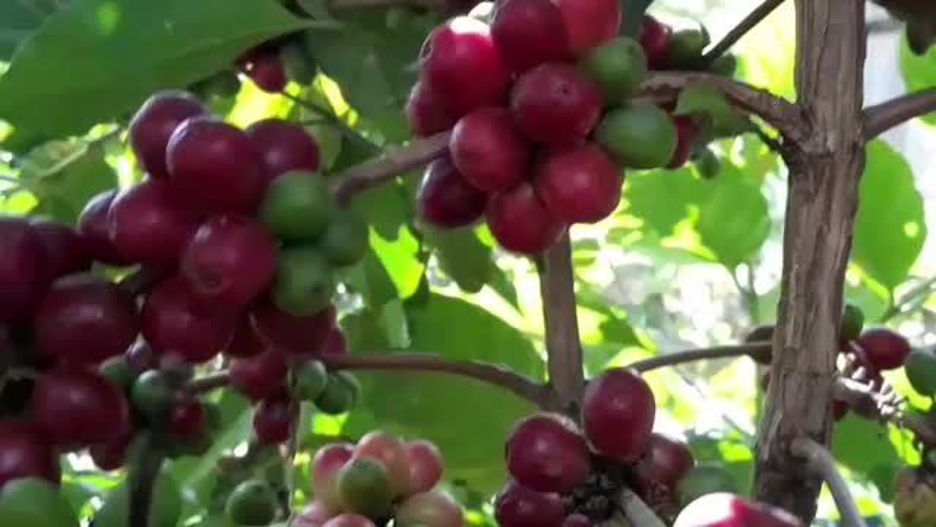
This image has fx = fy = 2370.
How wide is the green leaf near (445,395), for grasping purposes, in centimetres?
About 4.5 centimetres across.
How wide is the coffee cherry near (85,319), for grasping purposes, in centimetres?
About 1.3 centimetres across.
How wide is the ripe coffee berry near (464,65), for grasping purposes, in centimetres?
About 1.4 centimetres across.
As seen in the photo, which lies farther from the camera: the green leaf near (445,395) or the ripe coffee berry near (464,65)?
That would be the green leaf.
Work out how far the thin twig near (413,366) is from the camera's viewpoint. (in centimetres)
It's 43.0 centimetres away.
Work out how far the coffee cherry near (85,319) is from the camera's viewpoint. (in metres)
Approximately 0.336 metres.
